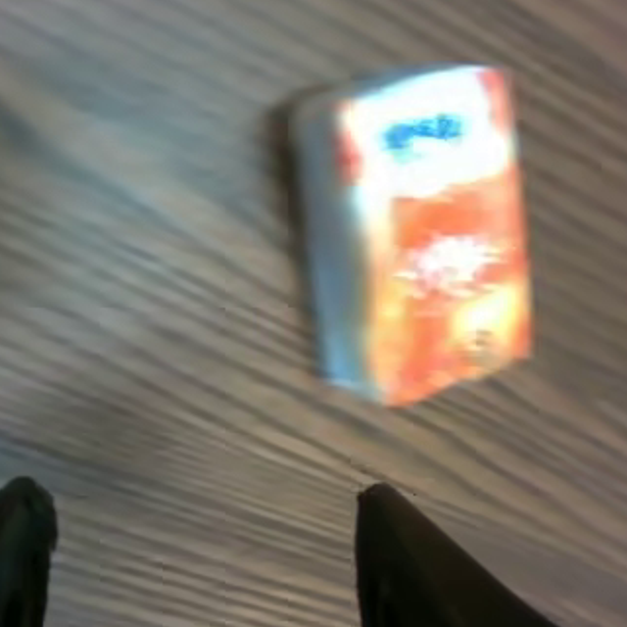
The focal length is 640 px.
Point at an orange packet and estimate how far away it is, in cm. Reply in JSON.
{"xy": [410, 175], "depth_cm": 14.7}
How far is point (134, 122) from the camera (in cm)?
14.8
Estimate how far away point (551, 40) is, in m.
0.193
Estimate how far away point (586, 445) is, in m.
0.216
